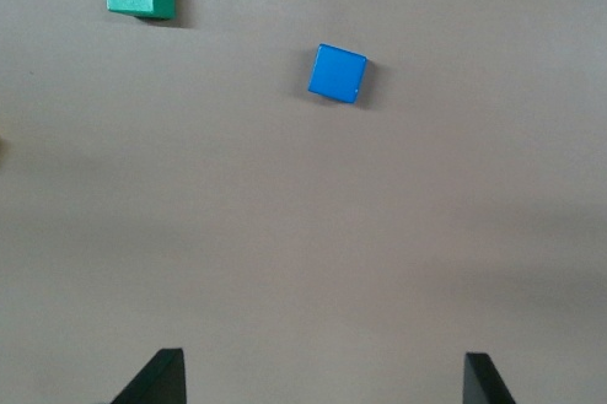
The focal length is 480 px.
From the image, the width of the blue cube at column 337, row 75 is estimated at 4.9 centimeters.
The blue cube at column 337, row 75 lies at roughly 48.6 centimeters from the camera.
